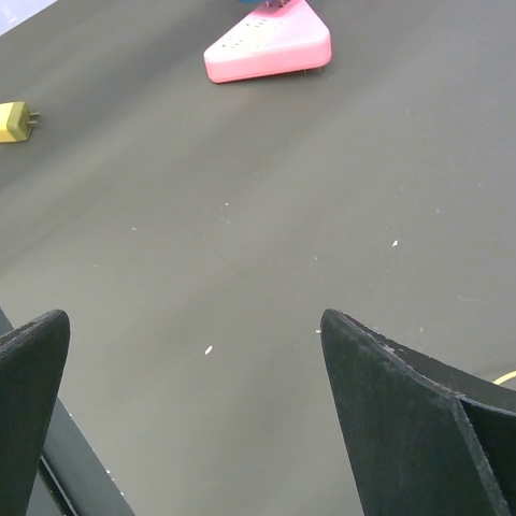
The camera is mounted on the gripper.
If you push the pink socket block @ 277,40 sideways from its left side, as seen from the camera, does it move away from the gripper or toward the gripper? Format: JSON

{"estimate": "away from the gripper"}

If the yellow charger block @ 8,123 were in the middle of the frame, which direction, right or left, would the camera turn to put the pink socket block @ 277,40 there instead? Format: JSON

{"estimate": "right"}

